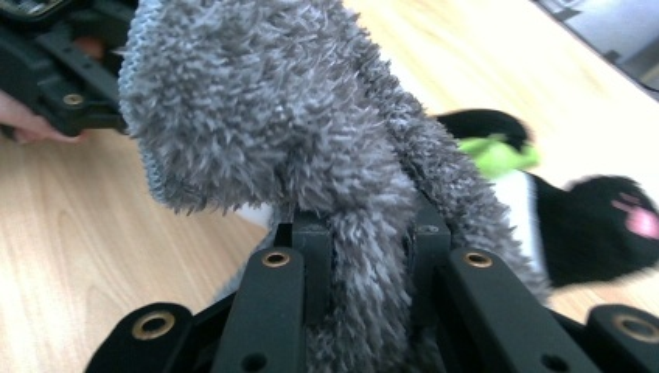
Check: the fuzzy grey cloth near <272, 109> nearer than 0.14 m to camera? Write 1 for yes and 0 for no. 1
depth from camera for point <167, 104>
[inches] Roughly 3.1 in from the viewpoint.
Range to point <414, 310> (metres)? That's 0.077 m.
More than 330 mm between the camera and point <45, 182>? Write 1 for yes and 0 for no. 0
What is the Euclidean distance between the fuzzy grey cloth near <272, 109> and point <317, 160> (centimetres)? I'd say 1.8 cm.
